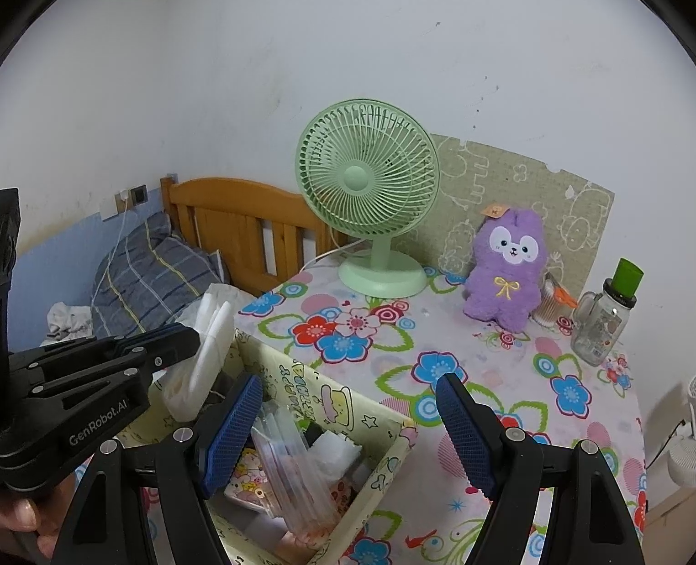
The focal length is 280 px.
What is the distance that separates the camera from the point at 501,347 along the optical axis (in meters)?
0.386

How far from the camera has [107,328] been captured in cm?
63.8

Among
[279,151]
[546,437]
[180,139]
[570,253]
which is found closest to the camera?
[546,437]

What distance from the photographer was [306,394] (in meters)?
0.228

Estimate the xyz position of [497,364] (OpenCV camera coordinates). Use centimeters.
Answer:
(21.7, 11.6, 35.4)

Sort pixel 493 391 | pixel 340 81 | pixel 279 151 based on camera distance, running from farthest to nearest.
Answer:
1. pixel 279 151
2. pixel 340 81
3. pixel 493 391

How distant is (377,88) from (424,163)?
0.301 metres

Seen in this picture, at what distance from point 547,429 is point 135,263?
121.7 cm

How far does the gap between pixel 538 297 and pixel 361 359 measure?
12.74 inches

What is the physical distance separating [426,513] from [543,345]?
0.346 metres

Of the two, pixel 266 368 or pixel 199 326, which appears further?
pixel 266 368

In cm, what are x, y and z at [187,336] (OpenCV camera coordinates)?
(-9.7, 3.1, 14.7)

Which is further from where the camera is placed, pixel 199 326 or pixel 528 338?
pixel 528 338

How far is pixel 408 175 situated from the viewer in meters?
0.342

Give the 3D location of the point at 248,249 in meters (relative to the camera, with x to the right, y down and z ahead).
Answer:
(-0.327, -0.111, 0.884)

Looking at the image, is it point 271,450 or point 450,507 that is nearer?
point 271,450

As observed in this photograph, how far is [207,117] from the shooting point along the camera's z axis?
0.772m

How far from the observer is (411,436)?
173 millimetres

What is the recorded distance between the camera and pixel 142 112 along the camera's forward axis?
0.829 meters

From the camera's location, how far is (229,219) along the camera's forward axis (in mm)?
868

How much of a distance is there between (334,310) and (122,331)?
70.5cm

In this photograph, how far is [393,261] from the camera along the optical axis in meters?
0.564

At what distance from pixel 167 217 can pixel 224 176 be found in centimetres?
44.0
